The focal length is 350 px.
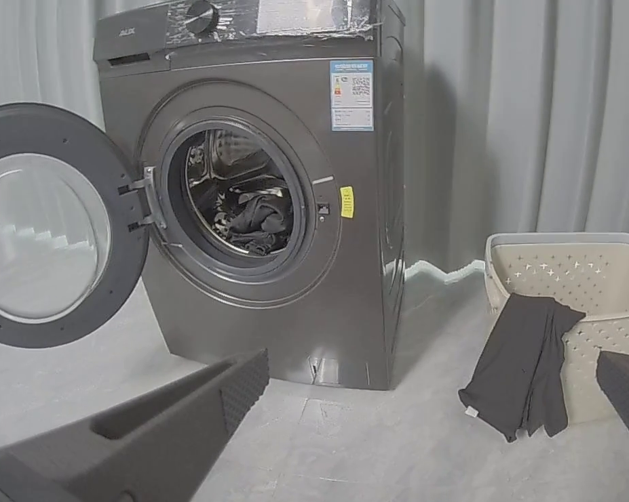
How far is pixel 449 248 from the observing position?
1141mm

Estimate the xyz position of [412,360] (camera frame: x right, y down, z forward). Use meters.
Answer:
(0.241, 0.294, 0.900)

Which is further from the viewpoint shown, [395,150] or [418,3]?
[418,3]

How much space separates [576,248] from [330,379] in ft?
2.117

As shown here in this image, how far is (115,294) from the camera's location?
75.0 cm

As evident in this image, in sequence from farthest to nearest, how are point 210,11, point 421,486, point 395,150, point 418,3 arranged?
1. point 418,3
2. point 395,150
3. point 421,486
4. point 210,11

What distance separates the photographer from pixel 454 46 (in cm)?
84.2

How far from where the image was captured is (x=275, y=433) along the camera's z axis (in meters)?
0.777

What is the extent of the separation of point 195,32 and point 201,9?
0.132ft

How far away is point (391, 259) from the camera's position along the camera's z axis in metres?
0.730

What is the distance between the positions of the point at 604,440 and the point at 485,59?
3.510 feet

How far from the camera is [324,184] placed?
0.603 metres

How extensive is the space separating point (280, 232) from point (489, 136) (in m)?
0.727

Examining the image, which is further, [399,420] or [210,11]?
[399,420]

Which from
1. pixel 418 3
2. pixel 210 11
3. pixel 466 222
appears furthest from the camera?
pixel 466 222

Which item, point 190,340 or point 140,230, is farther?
point 190,340

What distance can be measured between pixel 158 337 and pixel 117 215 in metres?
0.511

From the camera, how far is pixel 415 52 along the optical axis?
91.9cm

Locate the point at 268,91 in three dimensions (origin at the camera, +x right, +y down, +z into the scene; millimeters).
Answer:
(-86, -255, 554)

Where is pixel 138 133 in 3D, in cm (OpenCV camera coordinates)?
(-37.2, -22.1, 69.5)

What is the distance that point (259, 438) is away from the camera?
77.0 centimetres

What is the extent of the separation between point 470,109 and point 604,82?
461mm

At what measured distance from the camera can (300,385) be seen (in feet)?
2.921
